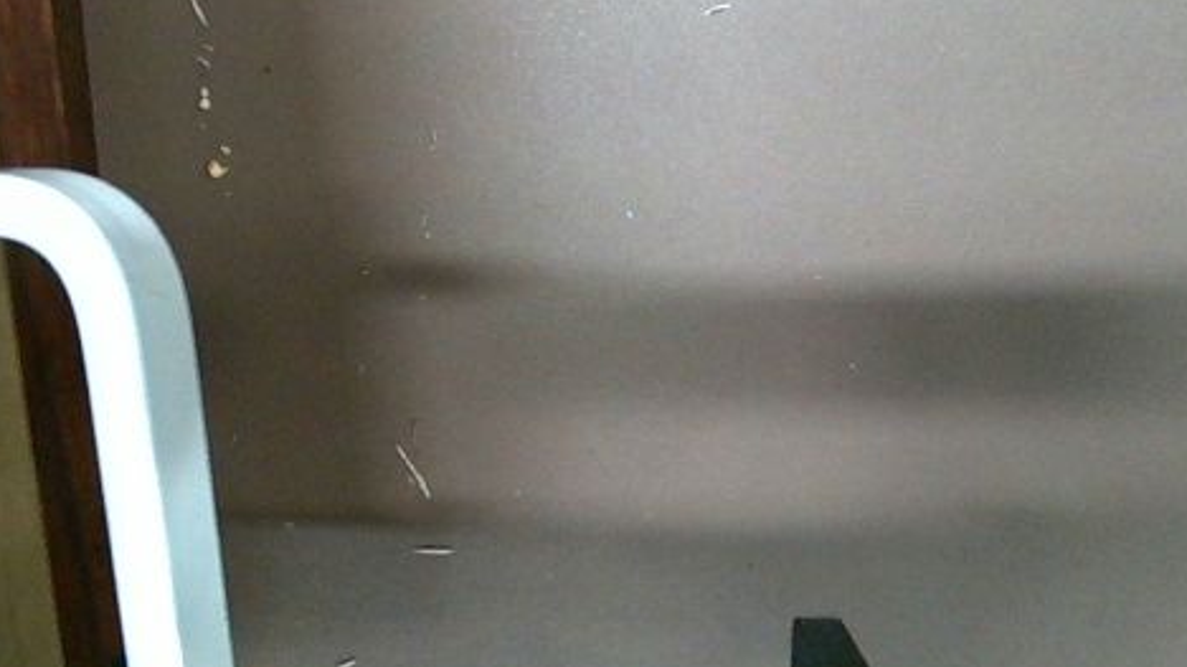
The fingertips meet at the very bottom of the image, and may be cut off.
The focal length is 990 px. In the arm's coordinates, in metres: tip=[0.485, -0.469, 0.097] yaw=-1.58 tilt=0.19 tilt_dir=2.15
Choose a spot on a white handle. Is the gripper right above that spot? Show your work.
White handle: at (110, 252)
Going straight down, the gripper lands at: (590, 423)
Gap right in the picture ~ -0.037 m
Gap up in the picture ~ 0.073 m
Picture right, in the arm's axes = (cos(yaw), sin(yaw)) = (cos(-1.58), sin(-1.58)) = (-0.009, -1.000)
Picture up, in the arm's axes = (-sin(yaw), cos(yaw)) = (1.000, -0.009)
Move = gap right * picture right + gap up * picture up = -0.037 * (-0.009, -1.000) + 0.073 * (1.000, -0.009) = (0.073, 0.036) m
New position = tip + move = (0.485, -0.469) + (0.073, 0.036) = (0.558, -0.433) m
Length of the move = sqrt(0.073**2 + 0.036**2) = 0.081 m
Lined up (within 0.02 m)? 0.081 >= 0.02, so no
